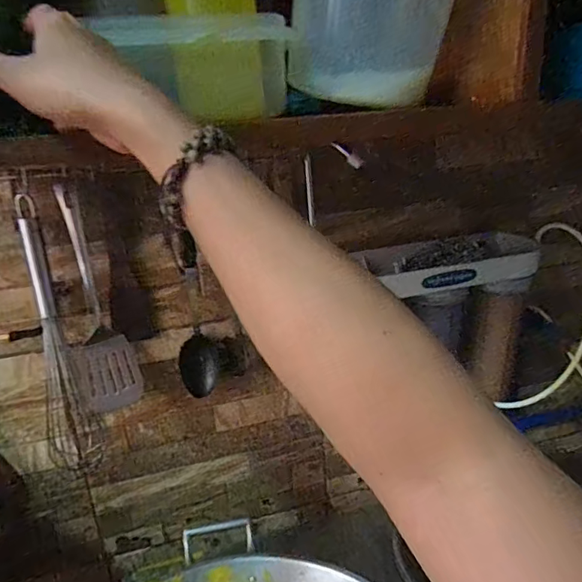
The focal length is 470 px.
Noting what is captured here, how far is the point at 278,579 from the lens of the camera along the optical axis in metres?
0.610

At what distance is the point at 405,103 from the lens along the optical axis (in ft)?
1.325

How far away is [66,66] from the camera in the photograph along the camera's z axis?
0.234m

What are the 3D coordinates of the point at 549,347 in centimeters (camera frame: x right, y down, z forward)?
(45.3, 9.9, 83.4)

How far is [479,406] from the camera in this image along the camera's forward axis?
0.685 ft

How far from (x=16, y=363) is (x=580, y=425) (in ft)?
3.179

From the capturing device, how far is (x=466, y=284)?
680 mm

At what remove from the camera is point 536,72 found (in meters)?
0.639

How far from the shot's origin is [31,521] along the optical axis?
0.738 meters

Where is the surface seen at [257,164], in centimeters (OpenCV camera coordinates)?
(-4.6, -17.5, 65.0)

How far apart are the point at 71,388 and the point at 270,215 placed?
0.586 metres

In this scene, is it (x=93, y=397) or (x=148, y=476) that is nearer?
(x=93, y=397)

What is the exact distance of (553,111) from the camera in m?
0.632

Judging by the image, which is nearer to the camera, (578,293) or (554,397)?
(578,293)

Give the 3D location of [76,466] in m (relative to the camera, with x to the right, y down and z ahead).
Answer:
(-0.325, 0.265, 0.714)

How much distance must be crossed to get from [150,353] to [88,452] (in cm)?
18.3

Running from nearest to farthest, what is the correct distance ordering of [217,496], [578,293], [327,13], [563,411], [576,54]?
[327,13] → [576,54] → [578,293] → [217,496] → [563,411]

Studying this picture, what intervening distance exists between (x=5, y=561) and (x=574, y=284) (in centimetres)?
95.8

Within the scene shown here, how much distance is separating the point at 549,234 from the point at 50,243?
0.729m

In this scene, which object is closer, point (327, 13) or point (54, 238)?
point (327, 13)

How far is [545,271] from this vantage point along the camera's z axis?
0.777 metres

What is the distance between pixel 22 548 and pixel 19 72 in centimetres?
75.2

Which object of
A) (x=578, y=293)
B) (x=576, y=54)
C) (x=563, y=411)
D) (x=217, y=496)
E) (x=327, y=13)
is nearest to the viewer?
(x=327, y=13)
